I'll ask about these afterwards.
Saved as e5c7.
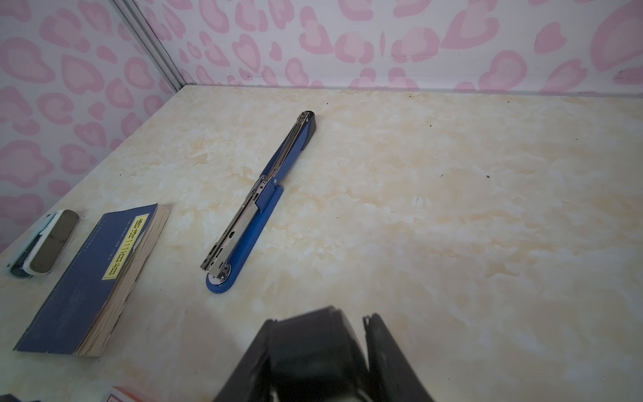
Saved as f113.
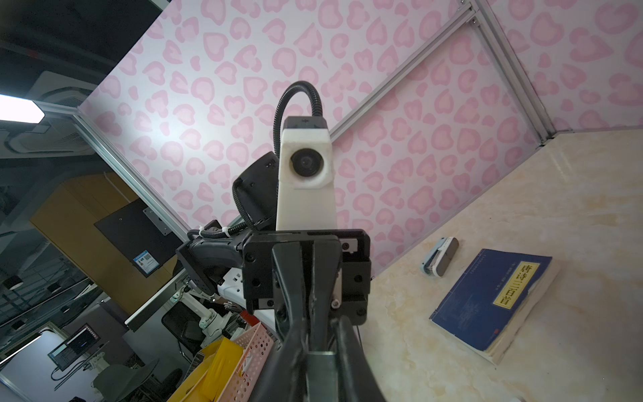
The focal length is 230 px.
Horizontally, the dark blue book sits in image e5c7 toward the left.
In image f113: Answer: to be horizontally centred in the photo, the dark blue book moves left.
